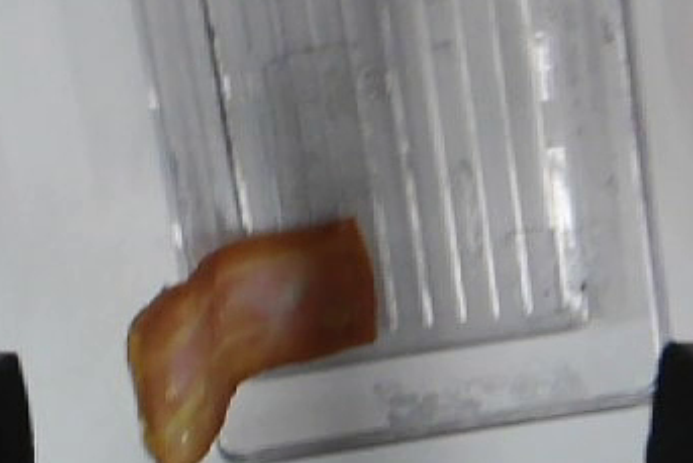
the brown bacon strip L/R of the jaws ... Left.
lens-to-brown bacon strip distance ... 12.4 inches.
